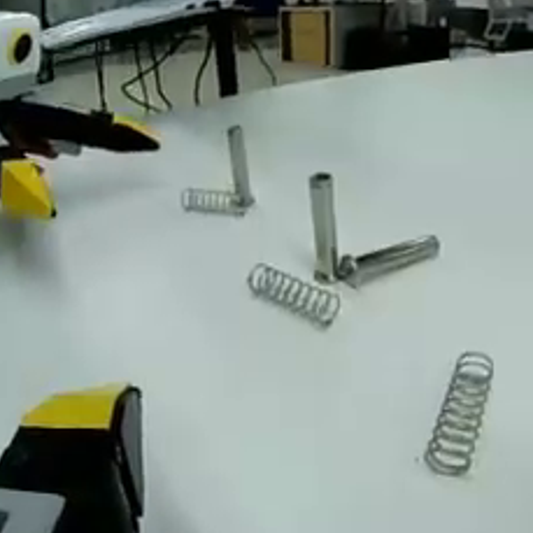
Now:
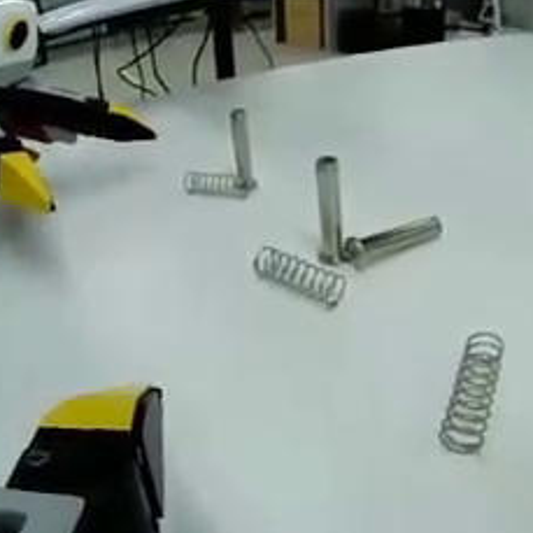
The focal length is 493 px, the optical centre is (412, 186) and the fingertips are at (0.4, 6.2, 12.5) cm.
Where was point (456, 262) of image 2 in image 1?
[452, 281]
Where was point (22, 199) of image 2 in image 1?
[23, 206]
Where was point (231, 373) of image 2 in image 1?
[222, 390]
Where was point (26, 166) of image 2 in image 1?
[28, 174]
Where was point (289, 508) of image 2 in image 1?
[276, 523]
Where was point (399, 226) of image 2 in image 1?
[395, 245]
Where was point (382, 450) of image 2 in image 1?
[369, 469]
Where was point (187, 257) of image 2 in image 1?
[182, 273]
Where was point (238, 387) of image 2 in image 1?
[228, 404]
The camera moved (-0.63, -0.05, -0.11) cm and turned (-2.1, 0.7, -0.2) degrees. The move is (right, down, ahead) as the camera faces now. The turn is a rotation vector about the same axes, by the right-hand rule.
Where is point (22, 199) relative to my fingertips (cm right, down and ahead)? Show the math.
In image 1: (23, 206)
Lens distortion: too large to triangulate
Estimated depth: about 22.0 cm
Right of the camera: about -22.7 cm
Down from the camera: about 0.7 cm
From the fingertips = (right, down, depth) - fingertips = (-22.7, 0.7, 22.0) - (0.4, 6.2, 12.5) = (-23.1, -5.5, 9.5) cm
If I closed now, would that point be between the fingertips? no
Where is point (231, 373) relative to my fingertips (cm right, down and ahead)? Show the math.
In image 1: (222, 390)
Lens distortion: too large to triangulate
Estimated depth: about 18.5 cm
Right of the camera: about -7.6 cm
Down from the camera: about 7.8 cm
From the fingertips = (right, down, depth) - fingertips = (-7.6, 7.8, 18.5) - (0.4, 6.2, 12.5) = (-8.0, 1.6, 6.0) cm
If I closed now, would that point be between the fingertips? no
